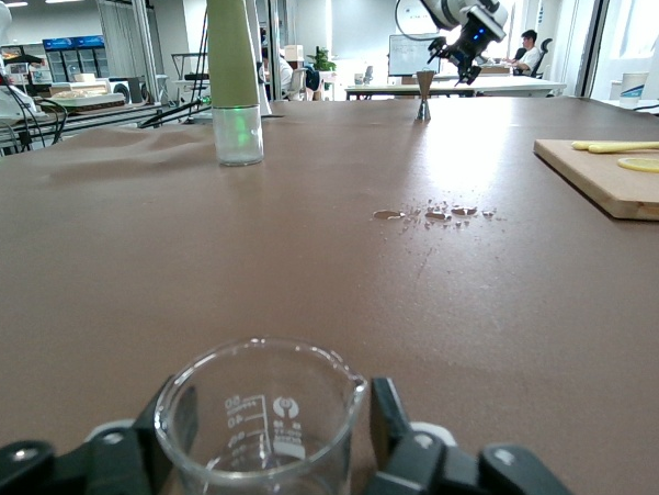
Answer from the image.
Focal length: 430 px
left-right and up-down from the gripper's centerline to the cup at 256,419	0.01 m to the left; 0.00 m down
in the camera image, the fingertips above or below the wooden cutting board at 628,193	below
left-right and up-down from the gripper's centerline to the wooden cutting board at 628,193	0.30 m to the right; 0.08 m up
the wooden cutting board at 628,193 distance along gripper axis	0.22 m
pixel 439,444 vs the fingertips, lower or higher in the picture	lower
